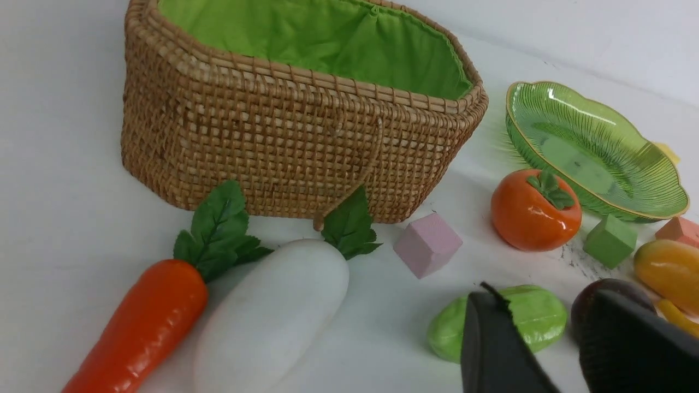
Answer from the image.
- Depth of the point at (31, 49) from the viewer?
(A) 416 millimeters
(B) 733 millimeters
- (A) 416 millimeters
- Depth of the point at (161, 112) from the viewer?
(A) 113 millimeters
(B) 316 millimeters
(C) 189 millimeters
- (B) 316 millimeters
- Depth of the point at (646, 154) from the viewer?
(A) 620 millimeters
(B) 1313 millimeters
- (A) 620 millimeters
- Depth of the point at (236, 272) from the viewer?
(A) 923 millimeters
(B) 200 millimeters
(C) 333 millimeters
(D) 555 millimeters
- (C) 333 millimeters
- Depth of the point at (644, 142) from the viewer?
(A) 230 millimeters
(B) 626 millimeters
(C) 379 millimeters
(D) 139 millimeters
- (B) 626 millimeters
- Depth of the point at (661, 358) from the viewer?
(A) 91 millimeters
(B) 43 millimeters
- (A) 91 millimeters
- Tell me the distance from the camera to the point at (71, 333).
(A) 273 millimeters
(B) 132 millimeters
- (A) 273 millimeters
